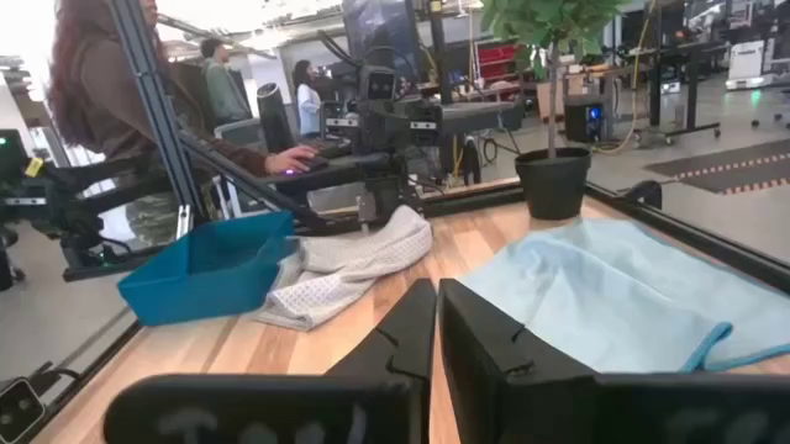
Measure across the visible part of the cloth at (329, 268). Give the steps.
Real size ≈ 28.7 cm
Edge pixels: (255, 318), (415, 212)
Apparent size = √((415 − 255)² + (318 − 212)²) = 192 px
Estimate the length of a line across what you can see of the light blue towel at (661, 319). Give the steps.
Real size ≈ 27.3 cm
Edge pixels: (507, 246), (753, 362)
Apparent size = √((753 − 507)² + (362 − 246)²) = 272 px
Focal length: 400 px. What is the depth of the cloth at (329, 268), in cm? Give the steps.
Depth = focal length × real size / apparent size = 400 × 28.7 / 192 = 59.8 cm
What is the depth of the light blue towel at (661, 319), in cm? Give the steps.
Depth = focal length × real size / apparent size = 400 × 27.3 / 272 = 40.1 cm
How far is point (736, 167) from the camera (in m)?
3.30
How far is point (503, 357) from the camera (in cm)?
6.4
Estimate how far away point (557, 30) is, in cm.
55.2
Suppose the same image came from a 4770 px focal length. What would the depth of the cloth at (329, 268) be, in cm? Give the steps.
Depth = focal length × real size / apparent size = 4770 × 28.7 / 192 = 713.0 cm
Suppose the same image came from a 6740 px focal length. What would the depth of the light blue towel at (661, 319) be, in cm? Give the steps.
Depth = focal length × real size / apparent size = 6740 × 27.3 / 272 = 676.5 cm
